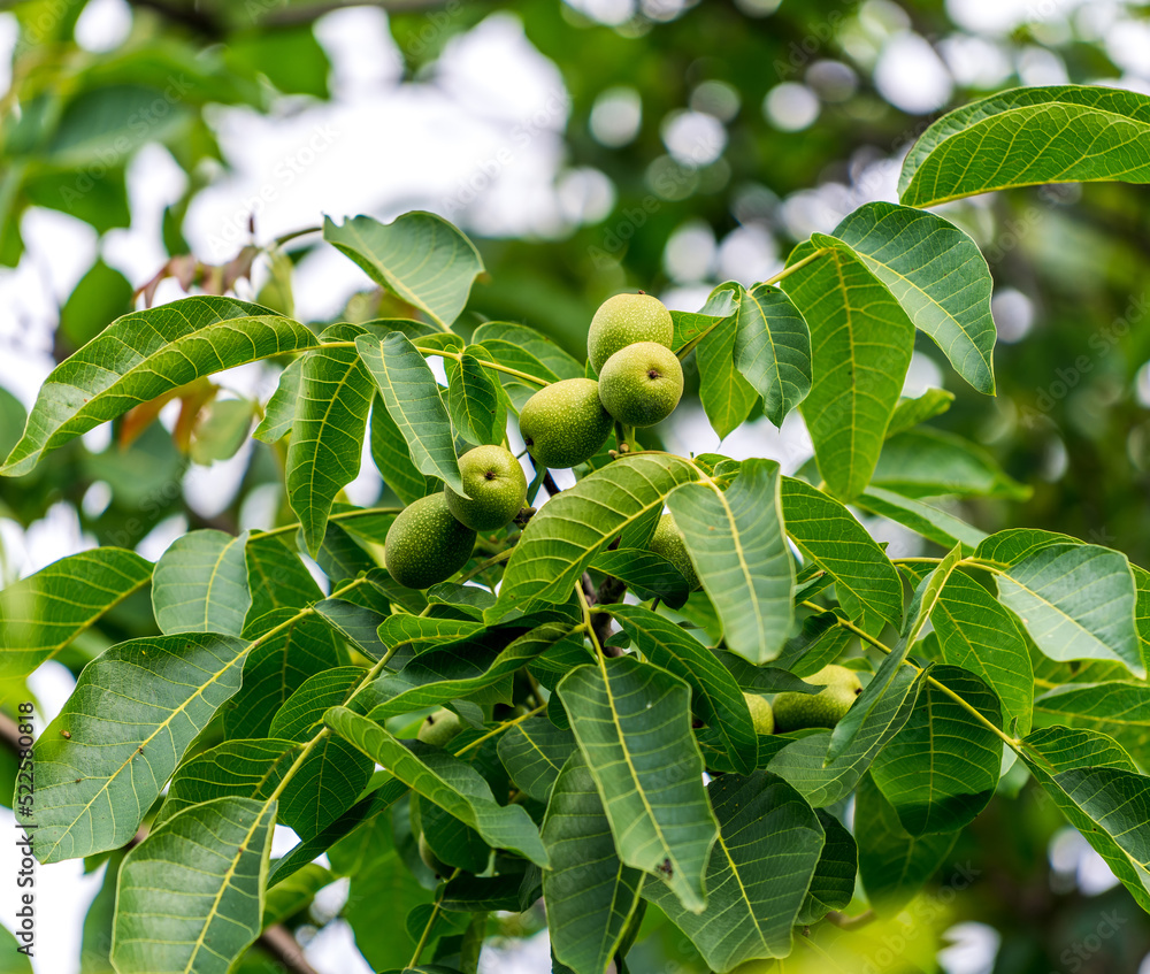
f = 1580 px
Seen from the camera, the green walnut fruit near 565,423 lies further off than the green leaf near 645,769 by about 125 millimeters.
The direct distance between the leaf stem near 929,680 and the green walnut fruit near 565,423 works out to 205 millimeters.
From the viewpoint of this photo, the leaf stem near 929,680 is 708 millimeters away.
